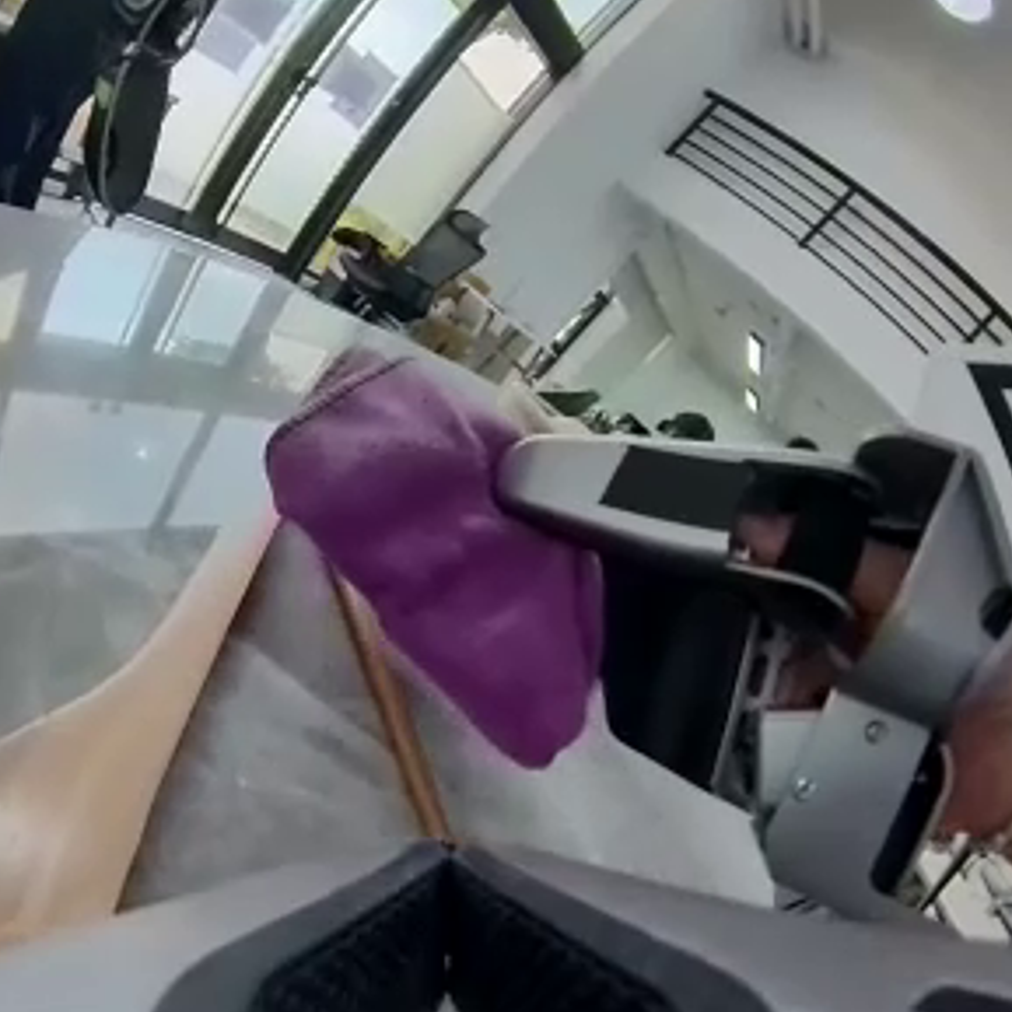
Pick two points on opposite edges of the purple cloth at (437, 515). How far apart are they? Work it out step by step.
Real span ≈ 13.0 cm
Edge pixels: (319, 379), (590, 691)
Span in pixels = √((590 − 319)² + (691 − 379)²) = 413 px
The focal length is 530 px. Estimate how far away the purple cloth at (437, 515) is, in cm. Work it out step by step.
Distance from the camera = focal length × real span / span in pixels = 530 × 13.0 / 413 = 16.7 cm
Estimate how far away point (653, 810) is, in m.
0.278
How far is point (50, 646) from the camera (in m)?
0.130
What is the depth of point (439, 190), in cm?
364.8
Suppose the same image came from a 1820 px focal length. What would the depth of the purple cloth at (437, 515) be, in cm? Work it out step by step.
Distance from the camera = focal length × real span / span in pixels = 1820 × 13.0 / 413 = 57.3 cm
